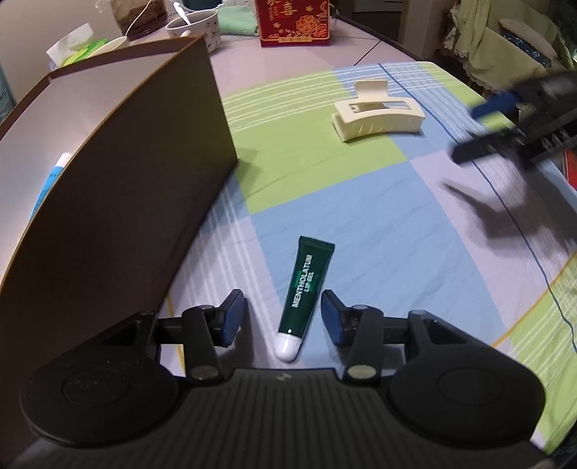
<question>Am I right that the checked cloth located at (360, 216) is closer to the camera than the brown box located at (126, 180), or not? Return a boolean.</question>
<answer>False</answer>
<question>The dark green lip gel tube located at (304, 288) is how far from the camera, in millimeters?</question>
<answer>162</answer>
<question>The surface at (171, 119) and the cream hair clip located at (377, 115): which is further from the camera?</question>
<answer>cream hair clip located at (377, 115)</answer>
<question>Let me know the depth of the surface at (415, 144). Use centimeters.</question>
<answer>22.6</answer>
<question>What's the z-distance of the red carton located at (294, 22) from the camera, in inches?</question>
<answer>12.0</answer>
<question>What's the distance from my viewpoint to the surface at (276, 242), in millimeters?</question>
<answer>189</answer>
